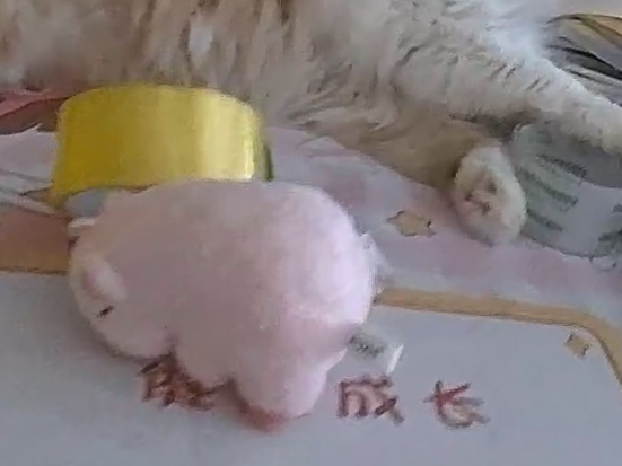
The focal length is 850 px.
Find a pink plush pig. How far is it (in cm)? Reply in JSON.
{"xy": [245, 278], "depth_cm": 27.1}
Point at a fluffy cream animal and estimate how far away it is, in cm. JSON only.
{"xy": [390, 28], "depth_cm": 46.1}
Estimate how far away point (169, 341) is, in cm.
29.8
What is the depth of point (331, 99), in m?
0.48
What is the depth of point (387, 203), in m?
0.44
